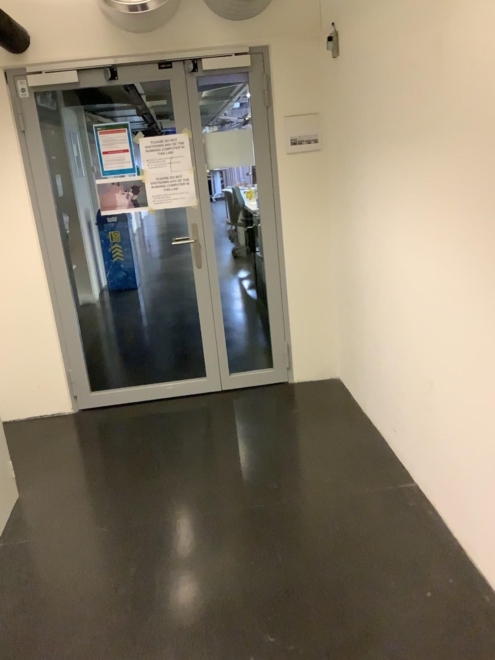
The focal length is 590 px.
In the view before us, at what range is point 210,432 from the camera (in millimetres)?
3448

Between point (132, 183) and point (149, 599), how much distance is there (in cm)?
238

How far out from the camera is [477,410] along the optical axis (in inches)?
79.1

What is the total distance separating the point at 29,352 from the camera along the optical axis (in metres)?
3.77

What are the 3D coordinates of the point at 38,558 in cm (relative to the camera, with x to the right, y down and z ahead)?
(-87, 95, 246)

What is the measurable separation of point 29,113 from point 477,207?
263 centimetres

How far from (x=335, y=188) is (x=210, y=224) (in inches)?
31.1

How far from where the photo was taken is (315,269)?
3825mm

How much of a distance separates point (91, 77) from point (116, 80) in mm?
139

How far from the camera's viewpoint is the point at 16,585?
2.30m

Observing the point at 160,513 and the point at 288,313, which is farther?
the point at 288,313

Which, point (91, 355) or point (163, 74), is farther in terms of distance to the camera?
point (91, 355)

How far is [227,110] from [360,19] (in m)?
1.12

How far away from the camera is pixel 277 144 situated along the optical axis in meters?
3.60

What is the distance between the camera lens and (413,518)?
2509mm

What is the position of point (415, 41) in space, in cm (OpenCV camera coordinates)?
(61, -104, 213)

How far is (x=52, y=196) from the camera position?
3564 millimetres

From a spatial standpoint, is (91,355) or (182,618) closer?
(182,618)

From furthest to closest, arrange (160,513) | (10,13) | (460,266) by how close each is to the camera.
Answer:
(10,13), (160,513), (460,266)

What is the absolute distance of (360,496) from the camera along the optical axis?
2695mm

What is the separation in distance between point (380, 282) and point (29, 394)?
2.36 metres

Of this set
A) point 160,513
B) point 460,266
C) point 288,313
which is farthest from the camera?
point 288,313

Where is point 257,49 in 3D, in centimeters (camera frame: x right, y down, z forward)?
(6, -163, 343)
